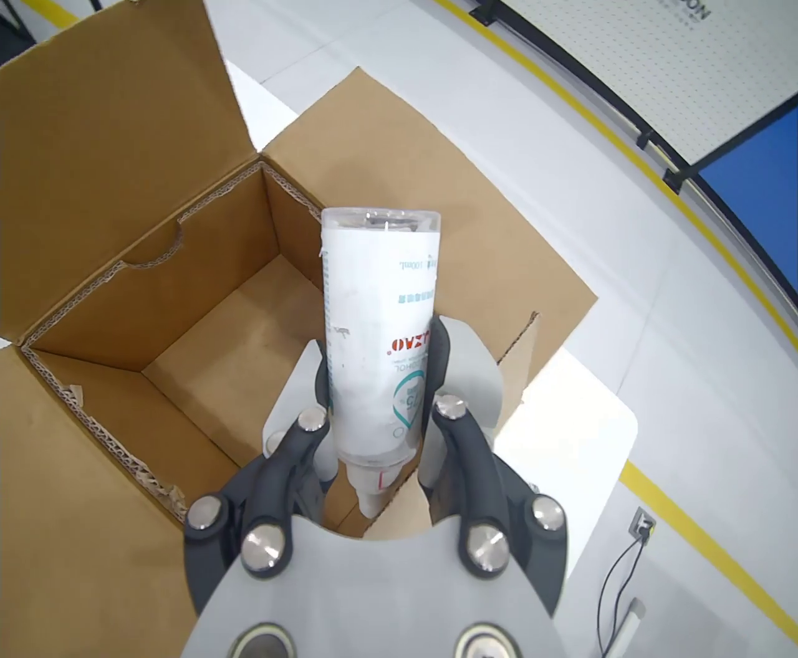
From where the picture was taken, the white counter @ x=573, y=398 is about 451 millimeters away.
From the image, the width of the white labelled plastic bottle is estimated at 36 millimeters.
The white labelled plastic bottle appears at a camera distance of 94 millimeters.
